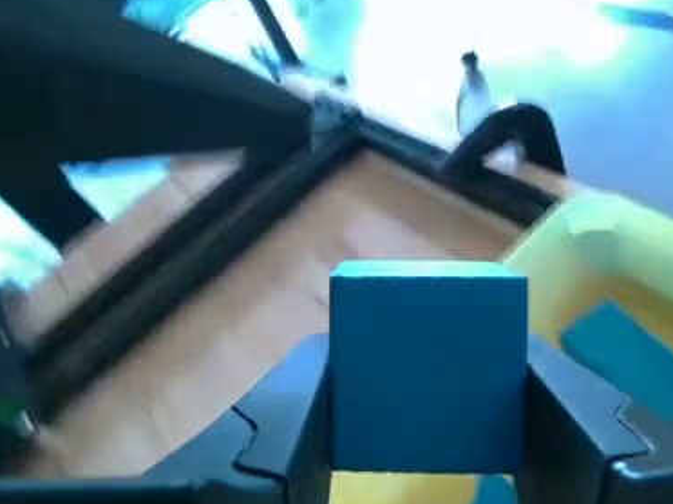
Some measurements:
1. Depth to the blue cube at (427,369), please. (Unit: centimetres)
around 8.6 centimetres
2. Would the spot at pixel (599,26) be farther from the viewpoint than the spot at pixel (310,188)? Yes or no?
yes
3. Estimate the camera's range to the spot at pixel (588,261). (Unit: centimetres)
around 29.1 centimetres
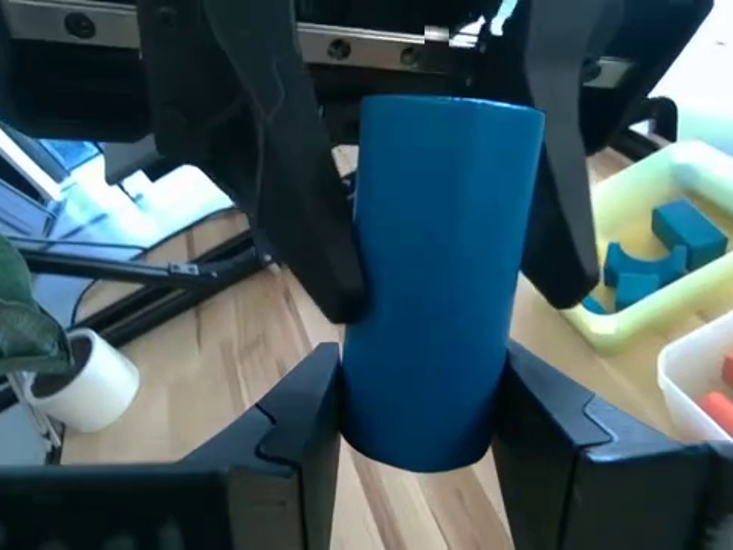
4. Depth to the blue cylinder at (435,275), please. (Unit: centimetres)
around 7.8 centimetres
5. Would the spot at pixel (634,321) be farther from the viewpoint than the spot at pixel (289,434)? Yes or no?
yes
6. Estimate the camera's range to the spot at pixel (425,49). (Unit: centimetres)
around 12.1 centimetres
